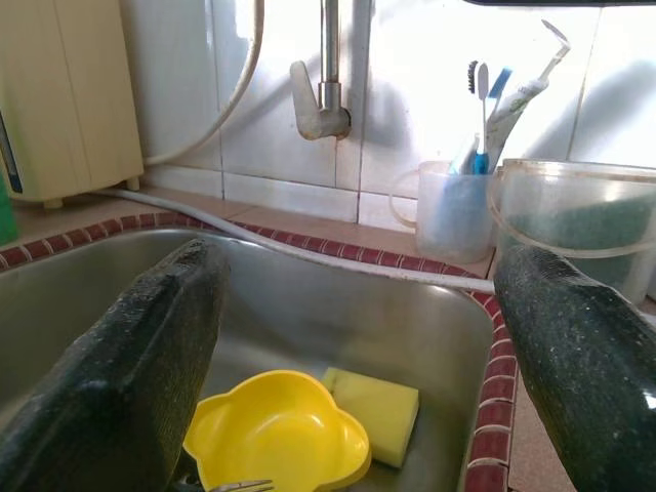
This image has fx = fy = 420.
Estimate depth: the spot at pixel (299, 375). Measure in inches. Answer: 13.3 inches.
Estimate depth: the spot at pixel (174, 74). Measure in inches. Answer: 20.6 inches.
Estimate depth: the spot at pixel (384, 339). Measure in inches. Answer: 15.2 inches.
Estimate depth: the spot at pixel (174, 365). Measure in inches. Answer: 2.7 inches.
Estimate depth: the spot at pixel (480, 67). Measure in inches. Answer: 11.2 inches.
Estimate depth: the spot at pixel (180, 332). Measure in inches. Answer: 2.8 inches.
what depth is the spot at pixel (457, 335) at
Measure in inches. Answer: 13.0 inches.
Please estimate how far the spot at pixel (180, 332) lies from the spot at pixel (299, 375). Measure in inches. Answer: 11.1 inches.
